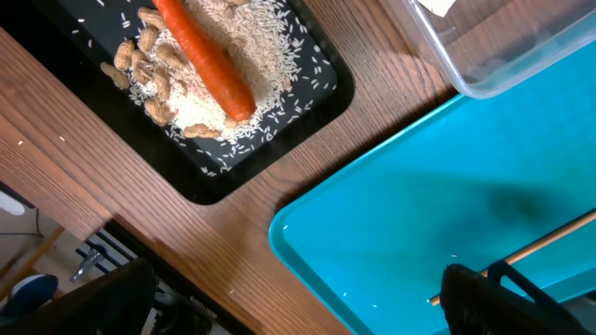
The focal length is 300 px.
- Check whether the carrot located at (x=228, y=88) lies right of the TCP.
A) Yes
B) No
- B
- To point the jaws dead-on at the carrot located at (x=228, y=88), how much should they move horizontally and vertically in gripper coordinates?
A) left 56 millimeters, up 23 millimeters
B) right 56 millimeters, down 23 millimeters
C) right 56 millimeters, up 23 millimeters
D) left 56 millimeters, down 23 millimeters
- A
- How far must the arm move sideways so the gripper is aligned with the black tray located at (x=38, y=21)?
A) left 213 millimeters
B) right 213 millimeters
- A
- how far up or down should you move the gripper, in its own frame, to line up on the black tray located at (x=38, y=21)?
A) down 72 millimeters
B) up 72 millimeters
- B
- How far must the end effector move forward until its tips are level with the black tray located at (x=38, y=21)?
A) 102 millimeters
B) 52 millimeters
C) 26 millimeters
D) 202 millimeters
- D
